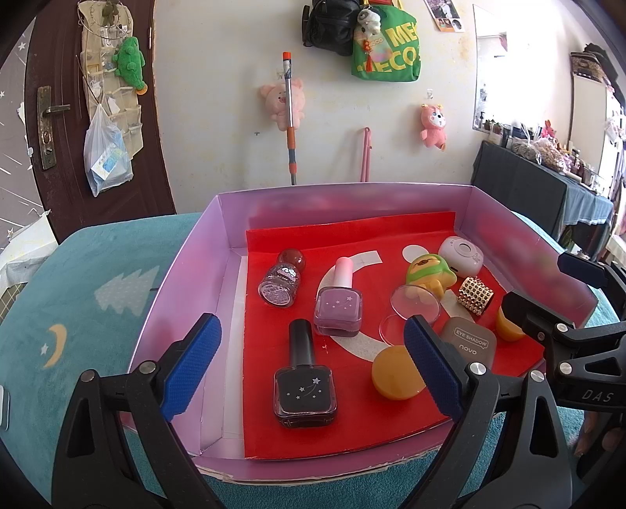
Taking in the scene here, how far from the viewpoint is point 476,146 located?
3.669ft

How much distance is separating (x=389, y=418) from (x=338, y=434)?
0.105ft

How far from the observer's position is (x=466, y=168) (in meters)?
1.203

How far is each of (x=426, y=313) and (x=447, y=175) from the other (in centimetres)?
139.4

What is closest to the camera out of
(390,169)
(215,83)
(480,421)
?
(480,421)

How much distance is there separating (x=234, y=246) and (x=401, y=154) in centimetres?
116.1

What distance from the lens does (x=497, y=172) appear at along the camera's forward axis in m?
0.997

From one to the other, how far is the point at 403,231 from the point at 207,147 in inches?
44.28

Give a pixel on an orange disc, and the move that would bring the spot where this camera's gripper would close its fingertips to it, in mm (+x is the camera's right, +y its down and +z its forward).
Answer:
(395,372), offset (51, 38, -6)

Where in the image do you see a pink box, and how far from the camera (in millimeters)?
(184,269), 148 millimeters

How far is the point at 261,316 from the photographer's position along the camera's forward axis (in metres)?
0.186

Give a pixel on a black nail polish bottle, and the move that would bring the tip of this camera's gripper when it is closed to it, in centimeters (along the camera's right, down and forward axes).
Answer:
(305, 386), offset (-0.3, 4.0, -1.4)

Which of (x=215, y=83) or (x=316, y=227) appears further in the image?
(x=215, y=83)

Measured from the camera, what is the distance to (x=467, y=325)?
0.480 ft

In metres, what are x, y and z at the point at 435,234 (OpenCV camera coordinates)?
(0.152, -0.019, 0.268)

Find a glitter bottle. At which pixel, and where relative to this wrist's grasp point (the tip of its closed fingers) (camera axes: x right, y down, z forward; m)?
(280,284), offset (-0.023, -0.009, 0.051)

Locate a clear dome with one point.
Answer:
(415,307)

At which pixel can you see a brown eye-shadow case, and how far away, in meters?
(468, 341), 0.135 meters

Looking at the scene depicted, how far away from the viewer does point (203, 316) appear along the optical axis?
10.2 cm

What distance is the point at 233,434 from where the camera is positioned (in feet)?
0.350

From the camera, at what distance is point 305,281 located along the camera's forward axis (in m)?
0.219

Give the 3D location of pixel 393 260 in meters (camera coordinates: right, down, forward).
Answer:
(0.085, 0.011, 0.241)

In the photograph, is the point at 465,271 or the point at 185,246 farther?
the point at 465,271
